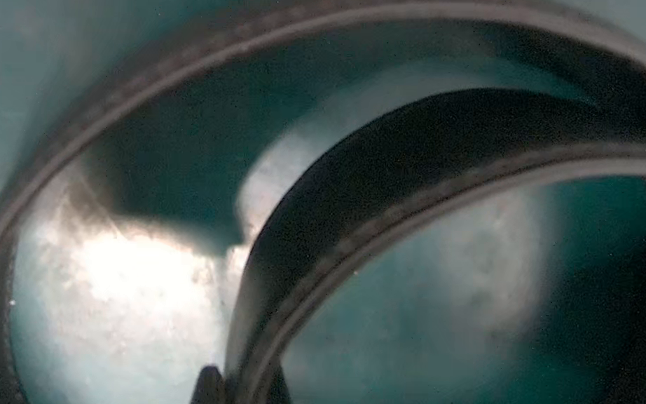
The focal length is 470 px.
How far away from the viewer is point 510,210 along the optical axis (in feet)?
0.421

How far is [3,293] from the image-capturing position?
10.2 centimetres

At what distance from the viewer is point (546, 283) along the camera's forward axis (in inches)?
5.54

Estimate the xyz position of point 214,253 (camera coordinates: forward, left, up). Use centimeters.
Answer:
(11.5, 2.7, -1.2)

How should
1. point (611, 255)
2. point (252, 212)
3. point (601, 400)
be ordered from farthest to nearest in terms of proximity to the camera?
1. point (601, 400)
2. point (611, 255)
3. point (252, 212)

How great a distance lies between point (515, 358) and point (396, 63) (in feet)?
0.287

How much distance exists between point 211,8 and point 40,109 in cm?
4.3

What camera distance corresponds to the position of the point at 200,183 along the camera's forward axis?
4.18 inches

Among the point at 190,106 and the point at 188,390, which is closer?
the point at 190,106

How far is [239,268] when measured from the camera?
0.389ft

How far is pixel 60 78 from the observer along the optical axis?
0.292ft

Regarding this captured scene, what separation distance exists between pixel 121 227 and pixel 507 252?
0.096 metres

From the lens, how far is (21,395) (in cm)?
11.8

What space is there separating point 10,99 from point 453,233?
10.8 centimetres

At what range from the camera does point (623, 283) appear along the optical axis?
146mm

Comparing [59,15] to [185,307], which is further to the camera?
[185,307]

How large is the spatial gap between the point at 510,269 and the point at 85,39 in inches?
4.58

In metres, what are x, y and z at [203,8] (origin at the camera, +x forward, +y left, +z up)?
(0.091, 0.025, 0.038)

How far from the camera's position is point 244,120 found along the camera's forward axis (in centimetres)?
10.2

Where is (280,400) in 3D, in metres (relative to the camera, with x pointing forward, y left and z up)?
(0.089, 0.009, -0.033)

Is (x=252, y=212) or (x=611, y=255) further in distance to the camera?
(x=611, y=255)

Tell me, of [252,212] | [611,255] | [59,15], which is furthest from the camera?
[611,255]

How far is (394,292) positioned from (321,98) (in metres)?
0.053
